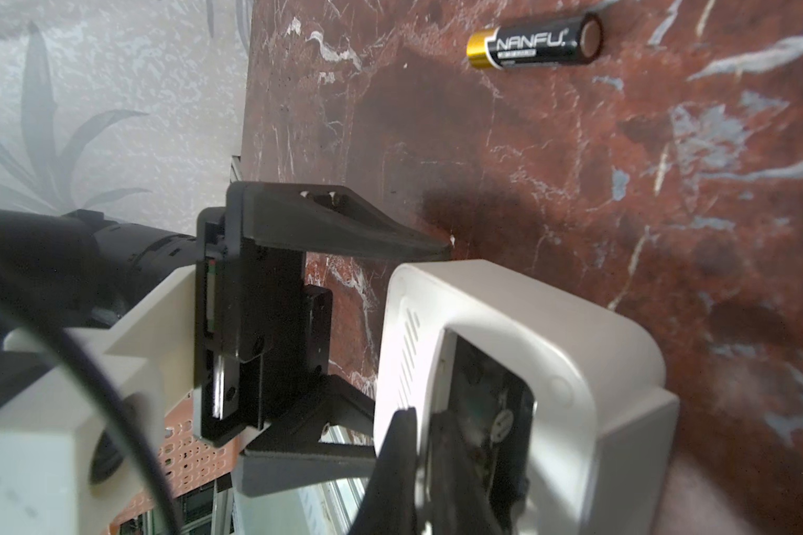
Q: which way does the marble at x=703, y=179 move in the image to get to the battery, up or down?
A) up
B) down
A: A
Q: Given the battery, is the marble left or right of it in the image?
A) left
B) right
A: B
